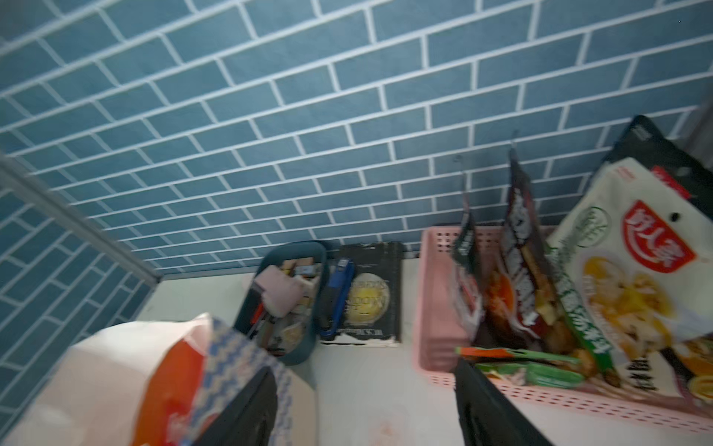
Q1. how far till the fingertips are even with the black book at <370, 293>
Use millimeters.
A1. About 343 millimeters

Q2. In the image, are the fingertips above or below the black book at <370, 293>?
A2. Below

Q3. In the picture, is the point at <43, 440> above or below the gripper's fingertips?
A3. Below

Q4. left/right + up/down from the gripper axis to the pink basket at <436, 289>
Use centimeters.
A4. 14.9 centimeters to the right / 23.1 centimeters down

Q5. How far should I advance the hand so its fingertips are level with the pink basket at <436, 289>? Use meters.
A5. About 0.336 meters

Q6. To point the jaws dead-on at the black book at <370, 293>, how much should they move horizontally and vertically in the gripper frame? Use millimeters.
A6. 18 millimeters to the right / 248 millimeters down

